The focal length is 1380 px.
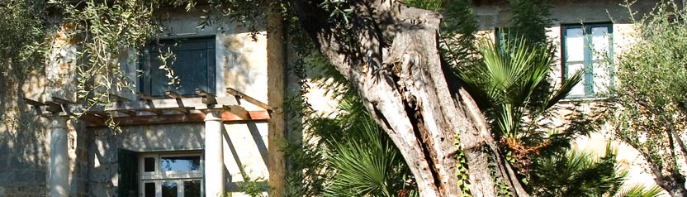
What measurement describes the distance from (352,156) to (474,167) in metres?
2.16

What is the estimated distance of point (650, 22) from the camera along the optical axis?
1433 centimetres

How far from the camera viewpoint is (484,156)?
11.4m

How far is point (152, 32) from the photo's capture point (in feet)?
40.8

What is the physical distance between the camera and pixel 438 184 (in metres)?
11.7

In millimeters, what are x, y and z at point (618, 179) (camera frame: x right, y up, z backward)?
(2748, -812, -14242)

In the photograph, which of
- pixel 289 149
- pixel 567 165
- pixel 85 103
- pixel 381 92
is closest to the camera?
pixel 381 92

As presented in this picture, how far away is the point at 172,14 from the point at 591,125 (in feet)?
27.2

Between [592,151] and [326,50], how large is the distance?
851cm

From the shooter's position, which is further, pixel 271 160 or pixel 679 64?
pixel 271 160

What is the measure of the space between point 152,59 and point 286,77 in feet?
6.97

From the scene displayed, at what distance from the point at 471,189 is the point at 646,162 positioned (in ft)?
13.3

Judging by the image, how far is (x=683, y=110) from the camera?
13.7m

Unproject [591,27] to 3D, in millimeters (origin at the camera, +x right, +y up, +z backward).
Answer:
(3573, 1023, -20467)

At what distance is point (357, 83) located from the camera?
1193 centimetres

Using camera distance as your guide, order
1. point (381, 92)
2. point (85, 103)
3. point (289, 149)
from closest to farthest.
point (381, 92), point (289, 149), point (85, 103)

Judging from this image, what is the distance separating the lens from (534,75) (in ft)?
44.3

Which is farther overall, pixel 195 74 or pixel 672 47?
pixel 195 74

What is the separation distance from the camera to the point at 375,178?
13133mm

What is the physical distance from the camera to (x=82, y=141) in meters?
21.5

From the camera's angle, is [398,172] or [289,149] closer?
[398,172]

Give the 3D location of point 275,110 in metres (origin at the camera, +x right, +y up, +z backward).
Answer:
(-1.03, -0.18, -20.88)

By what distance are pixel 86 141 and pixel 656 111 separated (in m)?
10.6
